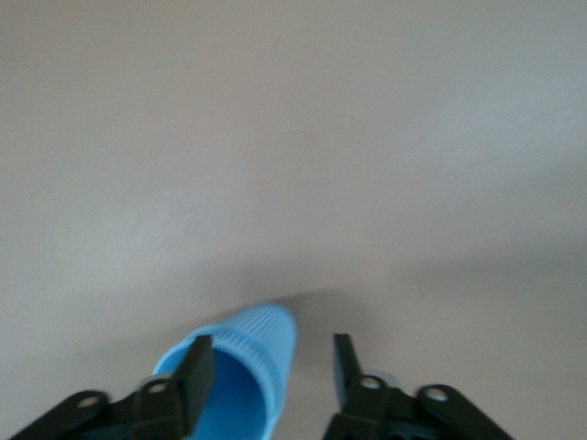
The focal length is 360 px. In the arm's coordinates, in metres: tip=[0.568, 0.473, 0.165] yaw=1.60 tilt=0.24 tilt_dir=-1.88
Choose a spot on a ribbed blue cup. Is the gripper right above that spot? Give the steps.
Ribbed blue cup: at (261, 354)
Going straight down, the gripper lands at: (324, 279)
Error right in the image: about -0.022 m
Error up in the image: about -0.023 m
Image right, in the arm's axes = (cos(yaw), sin(yaw)) = (cos(1.60), sin(1.60)) = (-0.029, 1.000)
Image up, in the arm's axes = (-sin(yaw), cos(yaw)) = (-1.000, -0.029)
Move = error right * image right + error up * image up = -0.022 * (-0.029, 1.000) + (-0.023) * (-1.000, -0.029) = (0.024, -0.021) m
Target = tip + move = (0.568, 0.473) + (0.024, -0.021) = (0.592, 0.452) m
Distance to move = sqrt(0.024^2 + (-0.021)^2) = 0.032 m
Lined up (within 0.02 m)? 0.032 >= 0.02, so no
